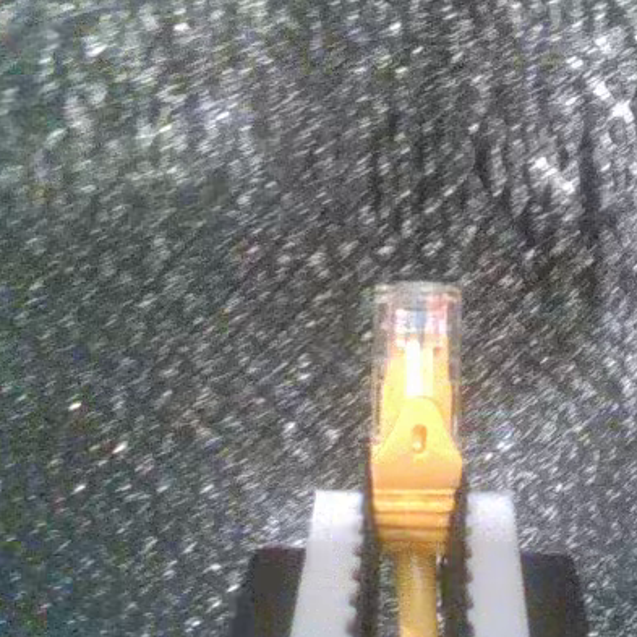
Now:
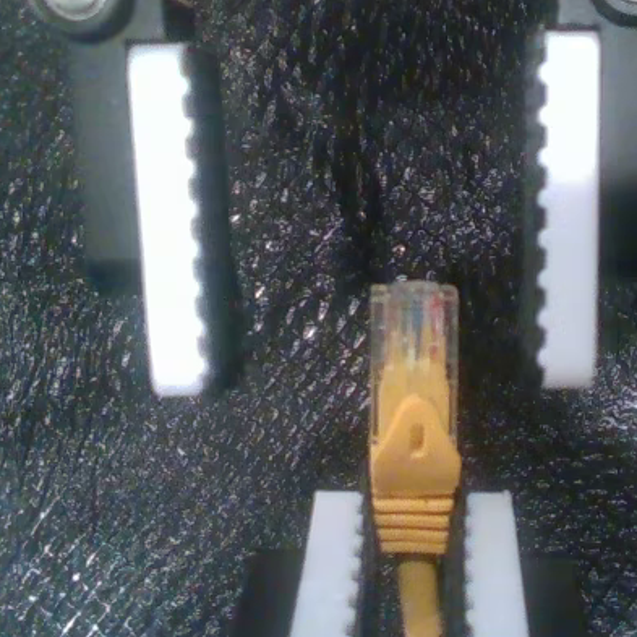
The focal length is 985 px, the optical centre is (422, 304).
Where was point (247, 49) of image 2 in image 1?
out of view
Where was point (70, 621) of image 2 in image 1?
out of view
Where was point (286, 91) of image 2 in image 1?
out of view
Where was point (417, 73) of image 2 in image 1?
out of view
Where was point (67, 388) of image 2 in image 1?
out of view
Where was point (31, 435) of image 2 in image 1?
out of view
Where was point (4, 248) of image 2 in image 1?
out of view
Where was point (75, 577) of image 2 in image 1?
out of view
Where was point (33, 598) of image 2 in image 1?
out of view
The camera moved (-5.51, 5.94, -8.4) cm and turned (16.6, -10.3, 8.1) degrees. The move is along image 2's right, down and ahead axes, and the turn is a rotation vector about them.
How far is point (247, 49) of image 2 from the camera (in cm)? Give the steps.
Match in image 1: out of view, so can't triangulate
Estimated depth ≈ 40.7 cm
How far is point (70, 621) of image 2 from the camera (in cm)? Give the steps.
Match in image 1: out of view, so can't triangulate
Estimated depth ≈ 38.5 cm
